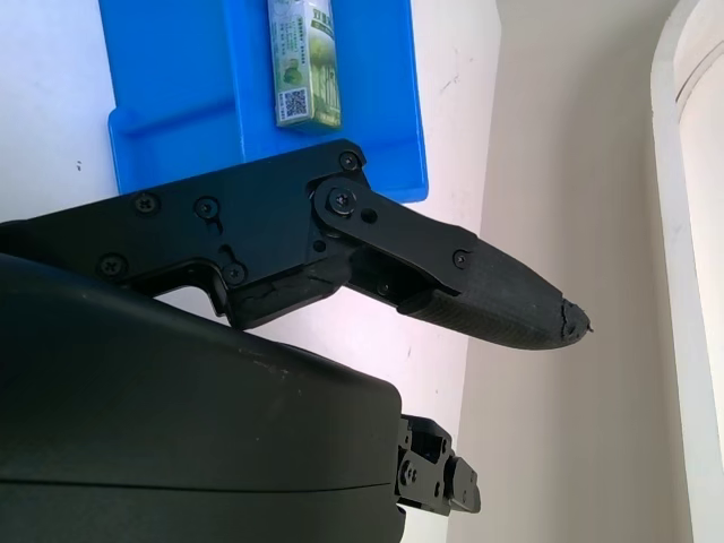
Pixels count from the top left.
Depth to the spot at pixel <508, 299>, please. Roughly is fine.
9 cm
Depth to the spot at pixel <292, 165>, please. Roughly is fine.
8 cm
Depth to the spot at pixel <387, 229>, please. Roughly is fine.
8 cm
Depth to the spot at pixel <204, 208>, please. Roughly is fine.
7 cm
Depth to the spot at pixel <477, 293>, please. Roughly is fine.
9 cm
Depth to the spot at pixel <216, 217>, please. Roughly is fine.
7 cm
